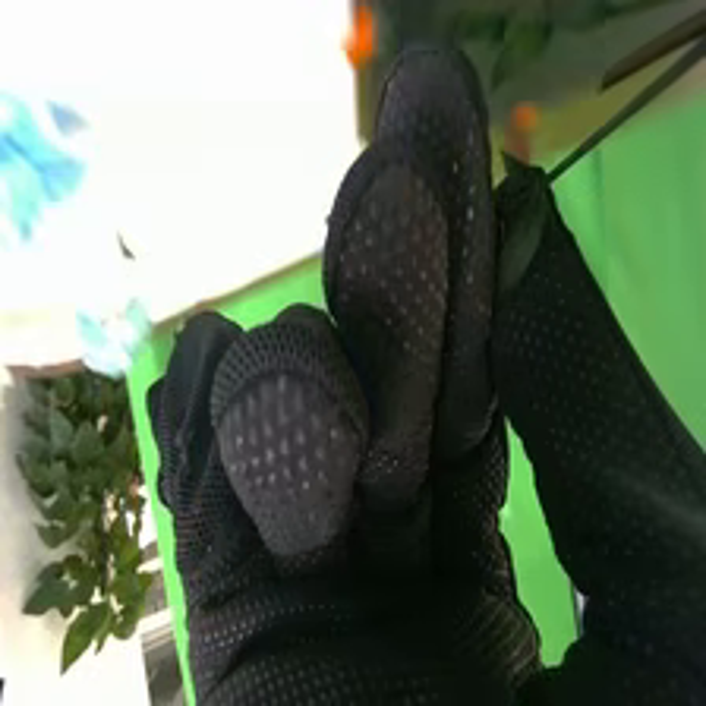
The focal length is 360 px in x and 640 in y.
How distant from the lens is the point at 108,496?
2.644m

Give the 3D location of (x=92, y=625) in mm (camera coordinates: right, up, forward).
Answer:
(-1868, -1097, 2501)

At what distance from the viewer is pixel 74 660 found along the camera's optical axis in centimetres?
241.6

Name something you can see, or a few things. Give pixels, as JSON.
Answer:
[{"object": "orange marker", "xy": [364, 36]}, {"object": "white sheet", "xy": [206, 143]}]

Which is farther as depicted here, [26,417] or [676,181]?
[26,417]

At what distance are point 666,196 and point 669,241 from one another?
81mm

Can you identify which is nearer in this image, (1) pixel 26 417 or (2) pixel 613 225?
(2) pixel 613 225

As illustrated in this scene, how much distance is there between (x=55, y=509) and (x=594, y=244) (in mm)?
3162

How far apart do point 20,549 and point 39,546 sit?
0.122 m

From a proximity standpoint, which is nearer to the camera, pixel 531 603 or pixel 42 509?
pixel 531 603

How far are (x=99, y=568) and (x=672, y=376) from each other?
131.80 inches

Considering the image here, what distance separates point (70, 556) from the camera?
8.156ft

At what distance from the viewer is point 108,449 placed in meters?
2.462

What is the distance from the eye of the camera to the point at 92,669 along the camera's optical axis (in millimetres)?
2767

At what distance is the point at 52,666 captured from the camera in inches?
96.88

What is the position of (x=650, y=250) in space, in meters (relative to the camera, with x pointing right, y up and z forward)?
(0.958, 0.184, 1.147)

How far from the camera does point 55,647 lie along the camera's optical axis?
2501mm

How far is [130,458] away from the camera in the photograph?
255.4cm
